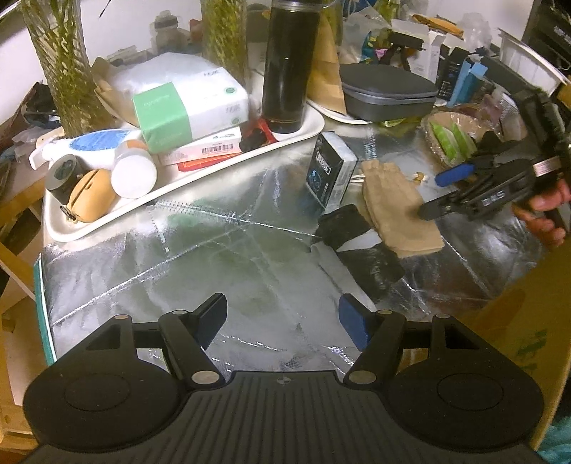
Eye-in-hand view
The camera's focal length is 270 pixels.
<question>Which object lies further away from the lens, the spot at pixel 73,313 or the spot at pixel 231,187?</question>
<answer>spot at pixel 231,187</answer>
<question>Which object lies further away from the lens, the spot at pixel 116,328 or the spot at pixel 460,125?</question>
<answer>spot at pixel 460,125</answer>
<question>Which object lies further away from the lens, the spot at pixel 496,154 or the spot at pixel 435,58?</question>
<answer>spot at pixel 435,58</answer>
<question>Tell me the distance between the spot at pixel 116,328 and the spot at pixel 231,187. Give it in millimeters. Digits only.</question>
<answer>254</answer>
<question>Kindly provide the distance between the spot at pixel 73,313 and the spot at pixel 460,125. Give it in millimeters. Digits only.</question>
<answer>732</answer>
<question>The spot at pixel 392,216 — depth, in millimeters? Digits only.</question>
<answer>292</answer>
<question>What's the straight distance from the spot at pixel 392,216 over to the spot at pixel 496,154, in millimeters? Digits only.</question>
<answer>157</answer>
